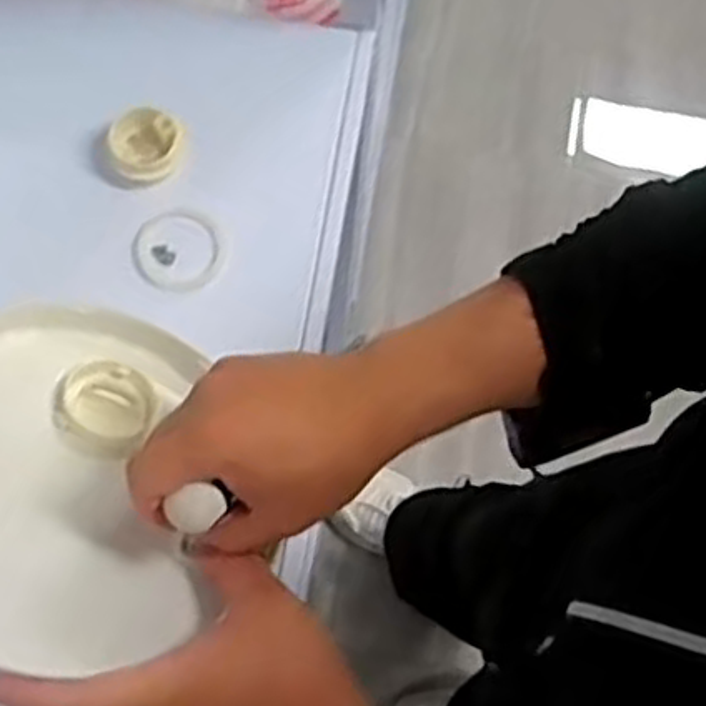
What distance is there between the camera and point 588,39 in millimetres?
1920

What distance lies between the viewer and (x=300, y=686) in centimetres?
47.1

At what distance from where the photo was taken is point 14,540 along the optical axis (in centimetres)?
50.1

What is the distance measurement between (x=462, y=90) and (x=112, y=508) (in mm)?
1483

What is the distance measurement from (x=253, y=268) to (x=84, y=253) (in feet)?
0.417

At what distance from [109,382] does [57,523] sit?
0.311 feet

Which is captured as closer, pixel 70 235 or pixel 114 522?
pixel 114 522

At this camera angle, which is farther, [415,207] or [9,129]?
[415,207]

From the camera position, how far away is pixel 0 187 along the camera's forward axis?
2.482ft

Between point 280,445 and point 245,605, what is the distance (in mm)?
82

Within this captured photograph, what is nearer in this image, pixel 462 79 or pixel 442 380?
pixel 442 380

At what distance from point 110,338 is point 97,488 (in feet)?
0.311

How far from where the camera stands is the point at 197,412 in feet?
1.555

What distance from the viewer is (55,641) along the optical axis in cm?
47.8

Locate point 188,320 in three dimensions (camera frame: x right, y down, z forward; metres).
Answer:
(-0.125, -0.025, 0.795)

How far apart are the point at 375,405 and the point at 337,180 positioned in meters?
0.329

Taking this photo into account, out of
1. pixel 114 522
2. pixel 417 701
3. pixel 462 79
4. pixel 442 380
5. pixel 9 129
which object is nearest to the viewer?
pixel 442 380

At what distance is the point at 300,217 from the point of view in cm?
77.1

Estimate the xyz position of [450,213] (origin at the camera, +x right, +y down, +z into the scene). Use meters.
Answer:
(0.150, -0.214, 1.607)

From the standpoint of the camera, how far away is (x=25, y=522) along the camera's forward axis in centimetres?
51.1

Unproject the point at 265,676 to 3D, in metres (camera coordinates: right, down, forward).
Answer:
(-0.040, 0.147, 0.469)

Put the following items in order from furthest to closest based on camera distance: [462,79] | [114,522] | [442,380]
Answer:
[462,79], [114,522], [442,380]

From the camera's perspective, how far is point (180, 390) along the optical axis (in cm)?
60.1
